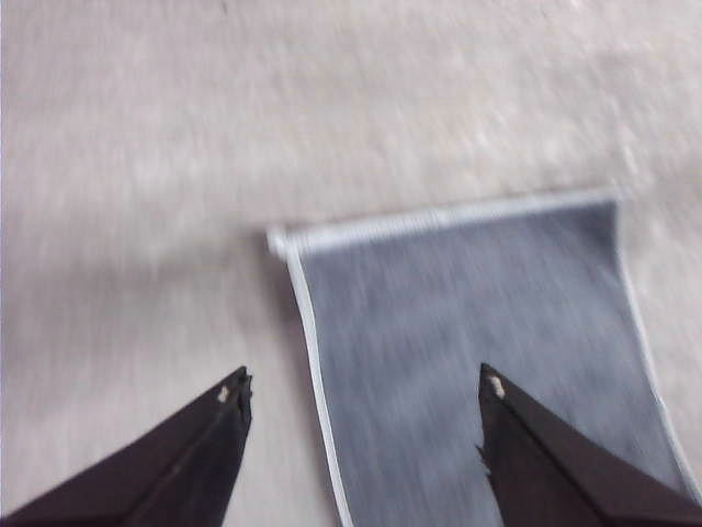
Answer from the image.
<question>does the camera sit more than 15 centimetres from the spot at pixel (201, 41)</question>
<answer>Yes</answer>
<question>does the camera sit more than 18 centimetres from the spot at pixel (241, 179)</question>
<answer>Yes</answer>
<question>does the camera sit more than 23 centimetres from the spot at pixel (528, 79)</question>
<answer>Yes</answer>
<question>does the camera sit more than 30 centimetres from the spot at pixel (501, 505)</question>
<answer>No</answer>
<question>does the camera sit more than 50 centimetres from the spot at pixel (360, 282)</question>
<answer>No</answer>
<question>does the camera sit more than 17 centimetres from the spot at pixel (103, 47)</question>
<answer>Yes</answer>
